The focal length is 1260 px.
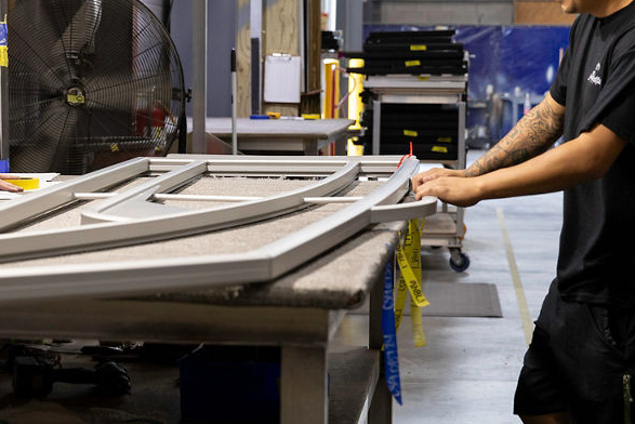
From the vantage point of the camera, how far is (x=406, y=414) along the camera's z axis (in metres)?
4.75

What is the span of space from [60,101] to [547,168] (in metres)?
2.07

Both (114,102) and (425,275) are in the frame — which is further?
(425,275)

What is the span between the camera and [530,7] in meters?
19.5

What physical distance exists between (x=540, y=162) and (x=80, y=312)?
1128 mm

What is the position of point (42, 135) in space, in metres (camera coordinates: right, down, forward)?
(-0.90, -0.25, 4.04)

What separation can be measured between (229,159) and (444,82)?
16.6 ft

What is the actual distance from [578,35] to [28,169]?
1.98 meters

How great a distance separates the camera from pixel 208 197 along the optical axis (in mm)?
2578

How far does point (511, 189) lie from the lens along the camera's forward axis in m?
2.46

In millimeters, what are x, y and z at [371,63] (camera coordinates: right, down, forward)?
(363, -1008, 8578)

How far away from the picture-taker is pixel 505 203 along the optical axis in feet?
41.8

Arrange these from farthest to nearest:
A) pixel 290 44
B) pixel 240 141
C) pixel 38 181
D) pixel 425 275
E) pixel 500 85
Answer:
pixel 500 85 > pixel 290 44 > pixel 425 275 > pixel 240 141 > pixel 38 181

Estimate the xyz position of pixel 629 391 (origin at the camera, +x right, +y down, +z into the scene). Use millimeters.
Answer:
(617, 356, 2571)

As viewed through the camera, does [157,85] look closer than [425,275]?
Yes

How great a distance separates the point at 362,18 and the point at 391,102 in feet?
34.0

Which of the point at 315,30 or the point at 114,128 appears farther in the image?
the point at 315,30

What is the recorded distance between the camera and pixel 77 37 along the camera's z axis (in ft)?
13.2

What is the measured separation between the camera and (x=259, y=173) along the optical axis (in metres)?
3.36

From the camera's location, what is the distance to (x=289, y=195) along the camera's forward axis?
2.41m

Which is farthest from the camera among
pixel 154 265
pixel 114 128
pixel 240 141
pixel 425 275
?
pixel 425 275

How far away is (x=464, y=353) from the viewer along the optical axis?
5.80m

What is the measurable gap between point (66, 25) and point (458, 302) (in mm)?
3548
